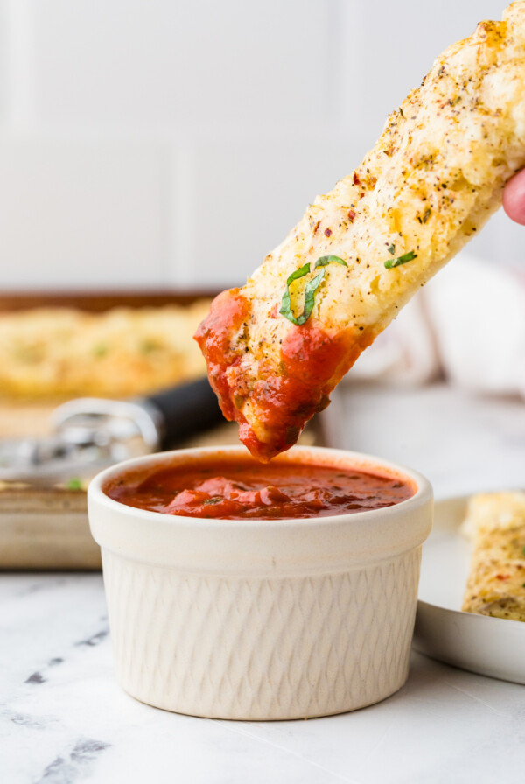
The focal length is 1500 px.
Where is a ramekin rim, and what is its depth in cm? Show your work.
Position in the image: (250, 523)
Endpoints: (87, 492), (431, 492)
Apparent size = 431 - 87 = 344 px
Physical size ≈ 9.0 cm
Depth = focal length × physical size / apparent size = 1500 × 9.0 / 344 = 39.2 cm
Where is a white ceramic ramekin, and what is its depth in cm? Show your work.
Position in the image: (262, 599)
Endpoints: (109, 599), (416, 597)
Apparent size = √((416 - 109)² + (599 - 597)²) = 307 px
Physical size ≈ 8.1 cm
Depth = focal length × physical size / apparent size = 1500 × 8.1 / 307 = 39.6 cm
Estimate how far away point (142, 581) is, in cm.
40.1
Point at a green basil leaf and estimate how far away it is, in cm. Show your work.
Position in the image: (307, 289)
Endpoints: (287, 318), (329, 255)
Apparent size = √((329 - 287)² + (318 - 255)²) = 76 px
Physical size ≈ 2.0 cm
Depth = focal length × physical size / apparent size = 1500 × 2.0 / 76 = 39.5 cm
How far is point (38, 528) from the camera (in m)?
0.50
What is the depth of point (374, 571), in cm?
39.7
